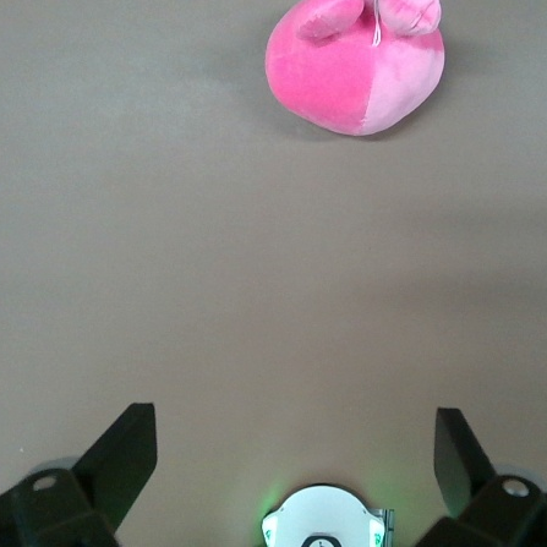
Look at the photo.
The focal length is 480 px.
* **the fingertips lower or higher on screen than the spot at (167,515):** higher
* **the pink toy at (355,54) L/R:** right
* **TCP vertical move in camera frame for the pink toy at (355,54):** up
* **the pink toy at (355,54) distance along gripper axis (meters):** 0.28
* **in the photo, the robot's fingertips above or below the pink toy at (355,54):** below
